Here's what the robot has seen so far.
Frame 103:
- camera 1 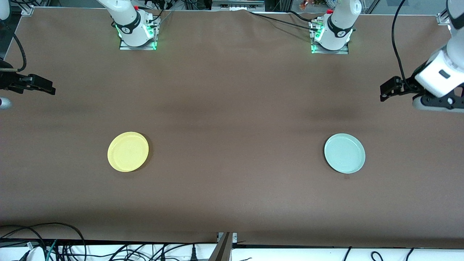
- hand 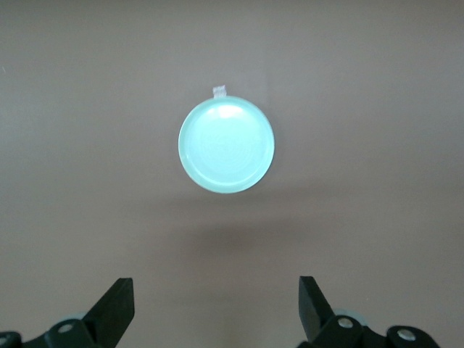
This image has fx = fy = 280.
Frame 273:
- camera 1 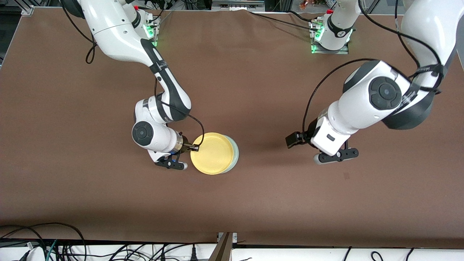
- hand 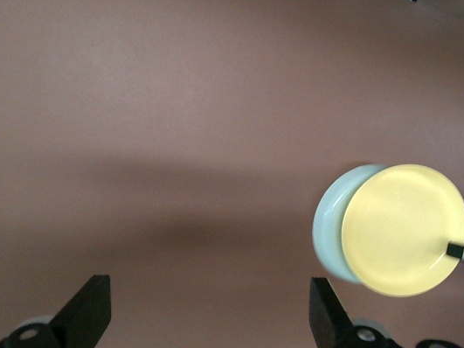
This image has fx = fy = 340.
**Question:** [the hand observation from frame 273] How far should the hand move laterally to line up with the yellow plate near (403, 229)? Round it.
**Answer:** 24 cm right, roughly.

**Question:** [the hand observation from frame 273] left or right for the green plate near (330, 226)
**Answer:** For the green plate near (330, 226), it's right.

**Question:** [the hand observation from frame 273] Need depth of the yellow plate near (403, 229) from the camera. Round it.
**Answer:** Roughly 45 cm from the viewpoint.

